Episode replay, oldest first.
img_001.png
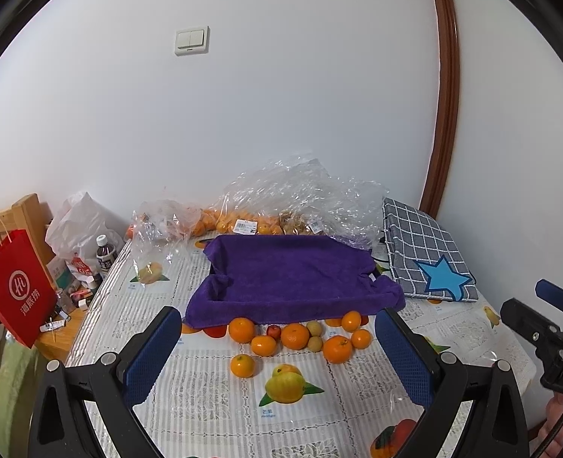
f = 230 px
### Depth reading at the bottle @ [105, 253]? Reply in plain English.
Estimated at 18.2 inches.

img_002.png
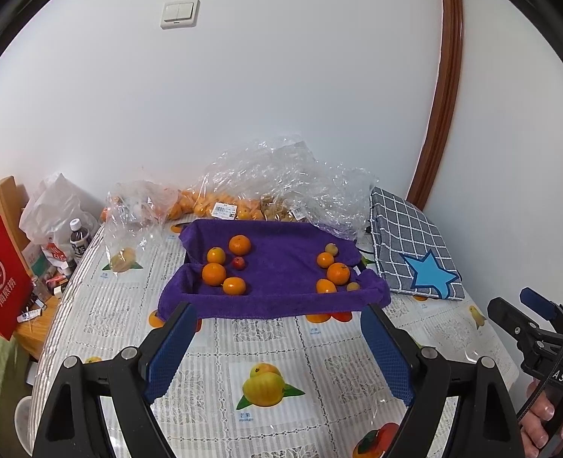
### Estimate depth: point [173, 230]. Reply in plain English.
18.9 inches or so.

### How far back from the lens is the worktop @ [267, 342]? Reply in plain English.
About 11.9 inches from the camera.

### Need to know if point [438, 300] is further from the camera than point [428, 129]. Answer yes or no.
No

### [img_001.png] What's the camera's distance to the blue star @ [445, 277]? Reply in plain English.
Roughly 17.4 inches.

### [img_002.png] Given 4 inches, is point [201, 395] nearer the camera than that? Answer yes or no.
No

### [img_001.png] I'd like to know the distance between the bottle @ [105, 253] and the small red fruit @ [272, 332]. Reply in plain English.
The distance is about 18.3 inches.

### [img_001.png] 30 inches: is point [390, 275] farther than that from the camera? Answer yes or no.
No

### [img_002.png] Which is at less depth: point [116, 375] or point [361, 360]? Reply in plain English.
Going with point [116, 375].

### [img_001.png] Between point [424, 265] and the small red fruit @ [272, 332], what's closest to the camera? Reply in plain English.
I'd say the small red fruit @ [272, 332].

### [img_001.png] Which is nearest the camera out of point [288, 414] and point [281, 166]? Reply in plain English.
It's point [288, 414].

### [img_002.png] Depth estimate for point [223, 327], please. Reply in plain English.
Around 12.2 inches.

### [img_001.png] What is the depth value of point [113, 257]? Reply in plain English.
Roughly 19.0 inches from the viewpoint.

